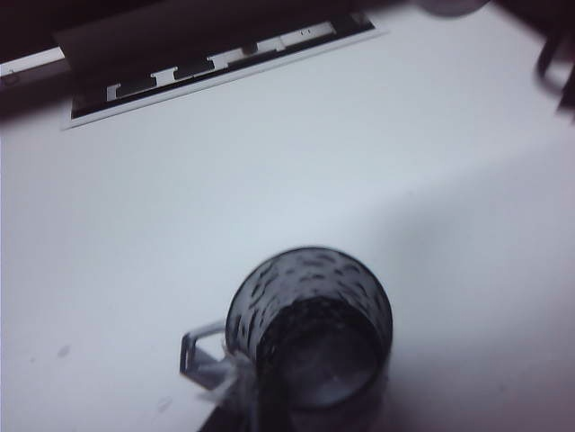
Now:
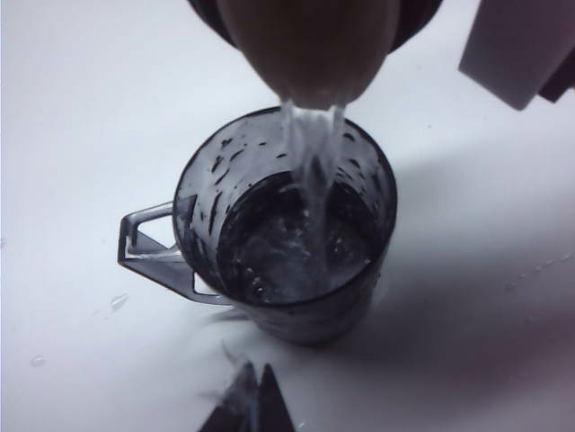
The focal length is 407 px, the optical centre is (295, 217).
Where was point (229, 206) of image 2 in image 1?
[262, 321]
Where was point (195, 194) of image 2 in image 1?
[239, 315]
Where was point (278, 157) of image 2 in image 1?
[300, 280]
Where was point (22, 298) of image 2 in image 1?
[82, 402]
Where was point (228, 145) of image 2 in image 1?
[264, 275]
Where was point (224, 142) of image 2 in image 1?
[261, 274]
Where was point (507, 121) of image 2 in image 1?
[485, 235]
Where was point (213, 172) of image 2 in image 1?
[252, 296]
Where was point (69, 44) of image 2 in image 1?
[123, 180]
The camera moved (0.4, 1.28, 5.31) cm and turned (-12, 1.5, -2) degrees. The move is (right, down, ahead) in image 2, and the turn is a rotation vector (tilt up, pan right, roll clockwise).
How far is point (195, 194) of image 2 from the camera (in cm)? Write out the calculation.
Match in image 1: (239, 315)
Lens distortion: small
Without the rotation = (239, 315) rotated by (12, -1.5, 2) degrees = (228, 226)
Shift in x = 228 - 195 = 33 px
Pixels from centre = 228 - 295 = -67 px
Depth = (focal length * move right - pixels from centre * move ahead) / shift = (407 * 0.4 - (-67) * 5.31) / 33 = (162.8 - (-355.77)) / 33 = 518.57 / 33 = 15.7 cm
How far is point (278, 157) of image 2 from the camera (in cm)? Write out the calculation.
Match in image 1: (300, 280)
Lens distortion: small
Without the rotation = (300, 280) rotated by (12, -1.5, 2) degrees = (289, 194)
Shift in y = 194 - 157 = 37 px
Pixels from centre = 194 - 217 = -23 px
Depth = (focal length * move down - pixels from centre * move ahead) / shift = (407 * 1.28 - (-23) * 5.31) / 37 = (520.96 - (-122.13)) / 37 = 643.09 / 37 = 17.4 cm
